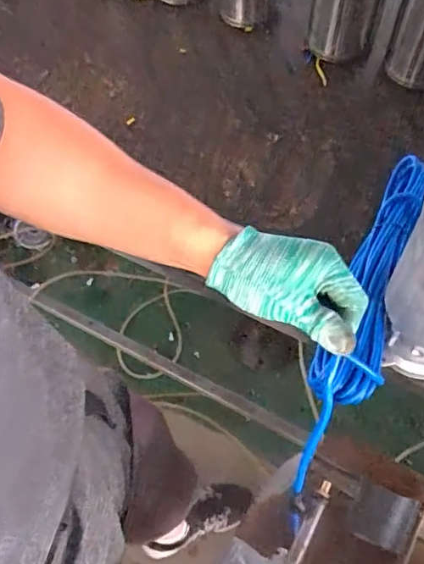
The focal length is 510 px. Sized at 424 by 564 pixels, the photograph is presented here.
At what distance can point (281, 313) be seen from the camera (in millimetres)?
414

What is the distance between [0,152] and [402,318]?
16.84 inches

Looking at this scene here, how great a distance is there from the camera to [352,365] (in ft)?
1.849

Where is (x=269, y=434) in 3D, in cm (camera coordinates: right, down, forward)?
(15.5, 42.1, 137.3)

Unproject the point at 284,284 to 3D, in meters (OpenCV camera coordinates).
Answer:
(0.057, 0.004, 0.406)

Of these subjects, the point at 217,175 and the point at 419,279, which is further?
the point at 217,175

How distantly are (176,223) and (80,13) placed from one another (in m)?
0.978

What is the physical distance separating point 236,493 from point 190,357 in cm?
43.2

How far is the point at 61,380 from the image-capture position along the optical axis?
1.155 feet

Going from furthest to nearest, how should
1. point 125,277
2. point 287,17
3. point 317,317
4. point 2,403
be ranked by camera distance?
1. point 125,277
2. point 287,17
3. point 317,317
4. point 2,403

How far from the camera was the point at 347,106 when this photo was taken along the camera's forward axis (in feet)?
3.053

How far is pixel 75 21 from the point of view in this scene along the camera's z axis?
1.189 m

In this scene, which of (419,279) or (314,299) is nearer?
(314,299)

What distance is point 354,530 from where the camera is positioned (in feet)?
1.750

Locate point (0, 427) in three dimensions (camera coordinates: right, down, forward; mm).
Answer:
(-123, 86, 290)

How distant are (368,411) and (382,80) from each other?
0.876 m

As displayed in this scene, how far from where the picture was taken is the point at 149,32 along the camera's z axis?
1.123 meters

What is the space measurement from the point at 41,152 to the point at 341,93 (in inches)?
27.51

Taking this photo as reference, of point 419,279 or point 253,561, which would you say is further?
point 419,279

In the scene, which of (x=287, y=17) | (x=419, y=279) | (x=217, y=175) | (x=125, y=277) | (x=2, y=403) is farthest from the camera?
(x=125, y=277)

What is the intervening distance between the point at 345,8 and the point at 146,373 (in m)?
1.017

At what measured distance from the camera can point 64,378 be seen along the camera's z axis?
0.354 m

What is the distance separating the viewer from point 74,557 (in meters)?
0.357
